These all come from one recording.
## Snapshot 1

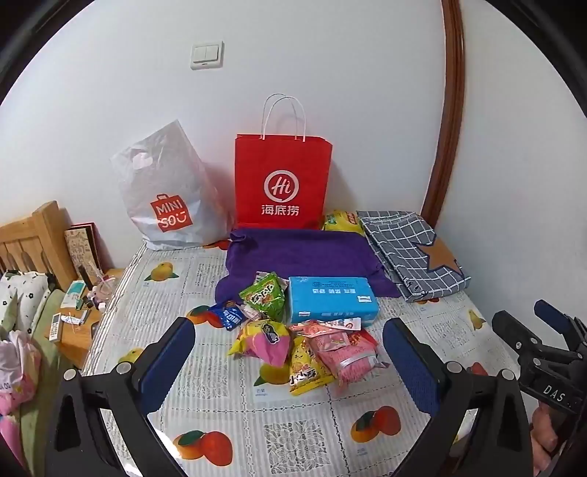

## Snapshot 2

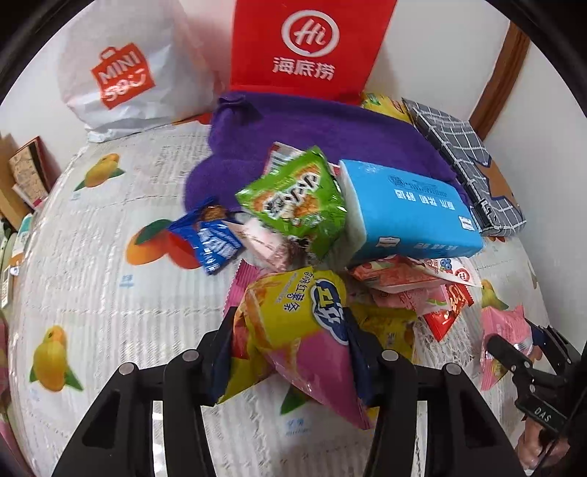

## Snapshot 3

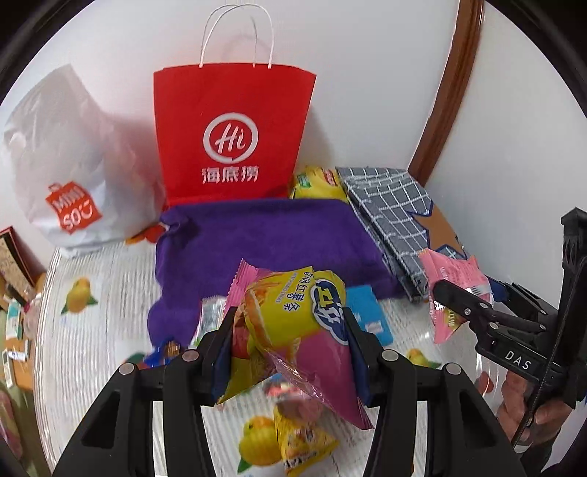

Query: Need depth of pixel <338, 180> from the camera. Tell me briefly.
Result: The depth is 487 millimeters.
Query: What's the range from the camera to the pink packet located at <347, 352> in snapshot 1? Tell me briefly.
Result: It's about 295 millimeters away.
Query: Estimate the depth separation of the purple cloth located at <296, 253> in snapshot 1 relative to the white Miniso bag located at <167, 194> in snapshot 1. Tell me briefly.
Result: Something like 126 millimeters.
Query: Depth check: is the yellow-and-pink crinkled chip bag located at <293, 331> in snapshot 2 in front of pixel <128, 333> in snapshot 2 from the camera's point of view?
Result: yes
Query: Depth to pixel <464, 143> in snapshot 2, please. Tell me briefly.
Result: I'd estimate 364 millimeters.
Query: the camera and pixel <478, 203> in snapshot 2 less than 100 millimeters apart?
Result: no
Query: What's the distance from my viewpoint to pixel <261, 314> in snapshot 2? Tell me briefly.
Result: The depth is 91 millimeters.
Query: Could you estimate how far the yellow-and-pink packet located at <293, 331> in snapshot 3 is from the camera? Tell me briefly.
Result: About 85 millimeters.
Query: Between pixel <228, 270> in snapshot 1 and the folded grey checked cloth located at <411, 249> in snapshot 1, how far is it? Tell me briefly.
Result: They're about 505 millimeters apart.
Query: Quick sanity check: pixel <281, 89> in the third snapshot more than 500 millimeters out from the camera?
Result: no
